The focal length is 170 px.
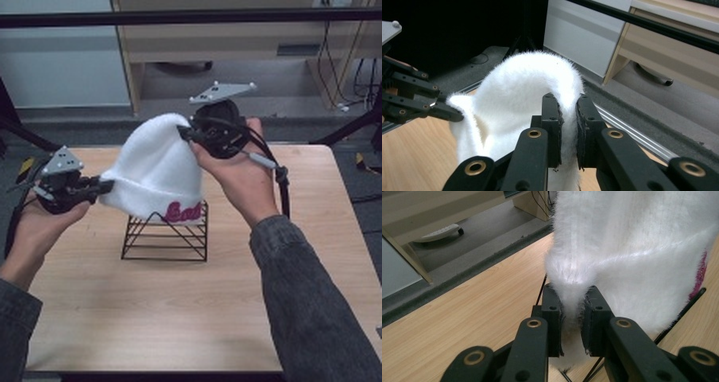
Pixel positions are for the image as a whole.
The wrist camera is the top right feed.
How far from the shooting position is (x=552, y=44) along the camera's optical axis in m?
1.742

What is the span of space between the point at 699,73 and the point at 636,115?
47.1cm

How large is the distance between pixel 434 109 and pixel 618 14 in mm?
965

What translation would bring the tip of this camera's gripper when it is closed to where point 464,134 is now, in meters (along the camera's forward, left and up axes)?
(0.116, 0.123, -0.046)

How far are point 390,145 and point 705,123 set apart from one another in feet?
5.974

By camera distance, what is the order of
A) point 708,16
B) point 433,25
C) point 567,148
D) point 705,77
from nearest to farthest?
point 567,148 → point 708,16 → point 705,77 → point 433,25

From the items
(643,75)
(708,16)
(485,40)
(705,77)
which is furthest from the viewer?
(643,75)

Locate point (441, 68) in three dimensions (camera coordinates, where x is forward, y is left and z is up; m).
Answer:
(1.419, 0.901, 0.219)

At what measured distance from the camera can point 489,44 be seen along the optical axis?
5.421 ft

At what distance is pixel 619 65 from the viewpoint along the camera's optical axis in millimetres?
1585

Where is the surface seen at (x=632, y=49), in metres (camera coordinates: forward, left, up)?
(1.255, -0.602, 0.332)

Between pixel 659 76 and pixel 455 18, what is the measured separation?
1.790 meters

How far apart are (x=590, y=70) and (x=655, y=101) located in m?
0.607

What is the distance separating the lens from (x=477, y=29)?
1468 mm

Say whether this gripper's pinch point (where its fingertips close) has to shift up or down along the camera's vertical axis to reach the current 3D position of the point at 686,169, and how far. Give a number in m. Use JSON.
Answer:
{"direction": "down", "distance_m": 0.016}

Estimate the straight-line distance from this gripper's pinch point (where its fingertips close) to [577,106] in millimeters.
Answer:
18

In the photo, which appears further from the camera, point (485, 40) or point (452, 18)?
point (485, 40)

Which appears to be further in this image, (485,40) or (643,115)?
(485,40)

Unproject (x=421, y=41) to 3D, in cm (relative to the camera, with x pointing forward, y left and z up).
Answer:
(119.9, 90.1, 37.4)

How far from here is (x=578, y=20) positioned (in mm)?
1411

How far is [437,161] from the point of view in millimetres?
383

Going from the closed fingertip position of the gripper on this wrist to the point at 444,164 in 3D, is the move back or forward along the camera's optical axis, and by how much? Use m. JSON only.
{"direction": "forward", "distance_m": 0.270}

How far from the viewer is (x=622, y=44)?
1.290 m

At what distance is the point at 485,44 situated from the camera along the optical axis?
1.609m

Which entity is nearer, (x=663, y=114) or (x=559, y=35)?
(x=663, y=114)

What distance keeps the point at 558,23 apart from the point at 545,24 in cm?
14.0

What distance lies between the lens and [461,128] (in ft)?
0.765
